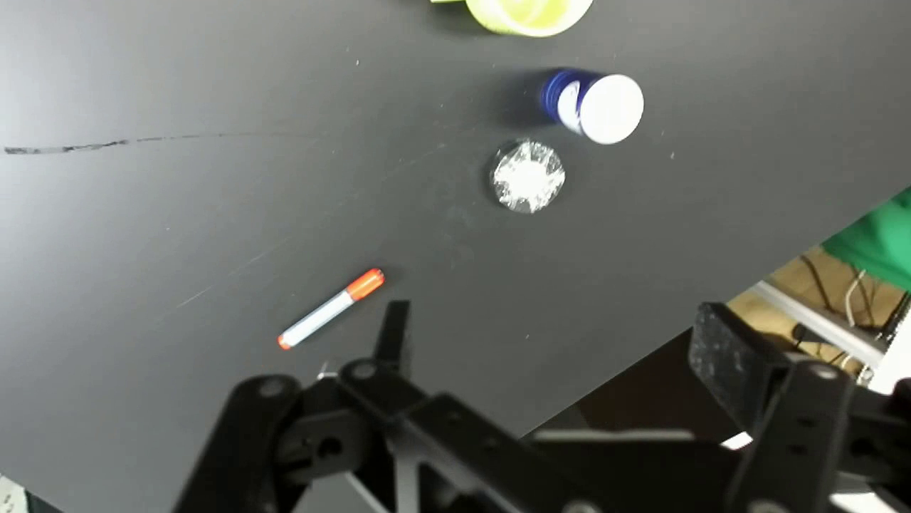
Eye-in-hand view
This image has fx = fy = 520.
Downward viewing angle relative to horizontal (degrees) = 64 deg
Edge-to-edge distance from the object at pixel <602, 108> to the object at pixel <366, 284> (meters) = 0.227 m
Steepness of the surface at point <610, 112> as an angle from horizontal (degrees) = 4 deg
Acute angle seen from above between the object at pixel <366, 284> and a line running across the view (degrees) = 35 deg
